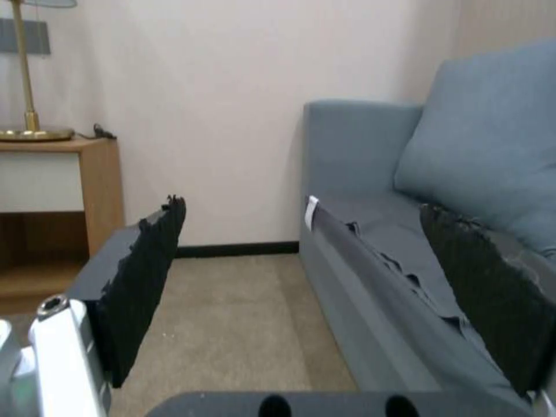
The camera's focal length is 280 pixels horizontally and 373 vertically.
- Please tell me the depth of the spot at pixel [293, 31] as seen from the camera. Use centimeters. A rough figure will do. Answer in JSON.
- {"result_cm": 127}
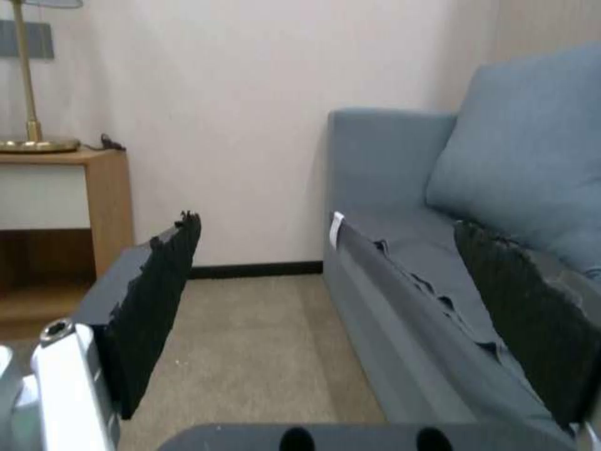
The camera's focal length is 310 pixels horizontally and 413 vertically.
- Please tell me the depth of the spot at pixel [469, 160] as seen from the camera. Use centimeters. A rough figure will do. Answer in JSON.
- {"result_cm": 102}
